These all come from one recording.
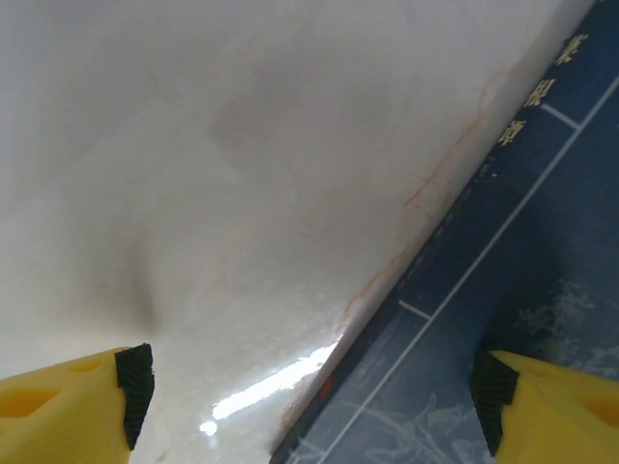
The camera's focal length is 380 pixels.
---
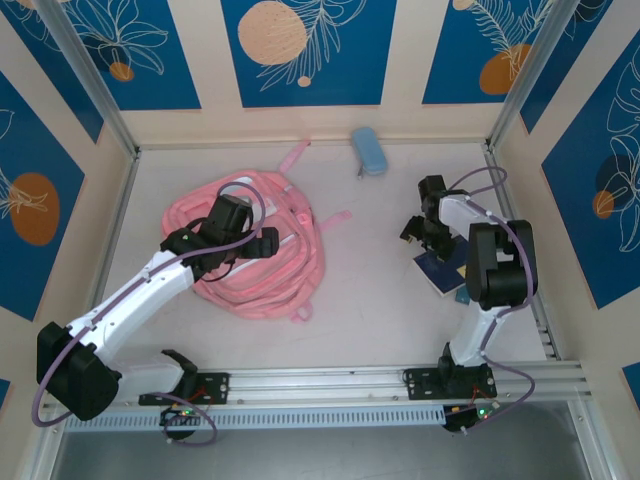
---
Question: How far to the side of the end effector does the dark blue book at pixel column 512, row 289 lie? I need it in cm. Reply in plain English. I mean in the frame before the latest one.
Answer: The off-center distance of the dark blue book at pixel column 512, row 289 from the gripper centerline is 4.5 centimeters right.

